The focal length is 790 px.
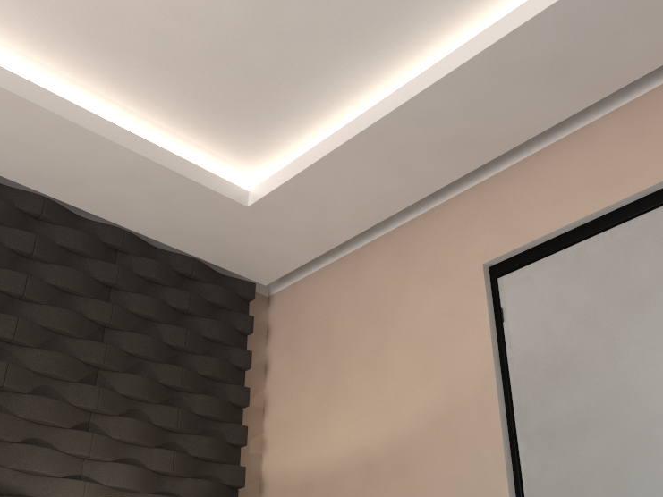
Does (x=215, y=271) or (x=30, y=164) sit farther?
(x=215, y=271)

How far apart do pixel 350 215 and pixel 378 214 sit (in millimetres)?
136

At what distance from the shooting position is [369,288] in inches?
150

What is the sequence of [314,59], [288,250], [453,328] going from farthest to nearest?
1. [288,250]
2. [453,328]
3. [314,59]

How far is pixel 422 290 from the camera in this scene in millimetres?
3537

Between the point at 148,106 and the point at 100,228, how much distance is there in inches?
28.3

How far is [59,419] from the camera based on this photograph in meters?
3.25

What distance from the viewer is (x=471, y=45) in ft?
9.39

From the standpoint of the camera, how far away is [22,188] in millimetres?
3638

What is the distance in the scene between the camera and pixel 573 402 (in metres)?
2.82

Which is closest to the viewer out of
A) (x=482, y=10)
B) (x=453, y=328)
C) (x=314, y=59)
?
(x=482, y=10)

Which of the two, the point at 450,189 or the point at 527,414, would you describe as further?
the point at 450,189

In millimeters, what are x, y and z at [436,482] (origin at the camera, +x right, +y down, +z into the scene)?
(414, 926, 3098)

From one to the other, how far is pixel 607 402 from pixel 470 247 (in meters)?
0.96

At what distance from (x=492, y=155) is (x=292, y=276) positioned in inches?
57.8

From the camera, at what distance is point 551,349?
9.75ft

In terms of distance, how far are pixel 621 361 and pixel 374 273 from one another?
140cm

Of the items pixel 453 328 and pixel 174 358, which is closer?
pixel 453 328

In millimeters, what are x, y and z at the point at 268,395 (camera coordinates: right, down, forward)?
(-326, 769, 4131)

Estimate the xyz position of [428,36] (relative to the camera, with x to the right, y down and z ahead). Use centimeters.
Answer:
(37, -81, 299)

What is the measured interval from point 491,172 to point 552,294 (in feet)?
2.25

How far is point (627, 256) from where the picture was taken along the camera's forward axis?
2.86m

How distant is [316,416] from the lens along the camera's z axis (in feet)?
12.4
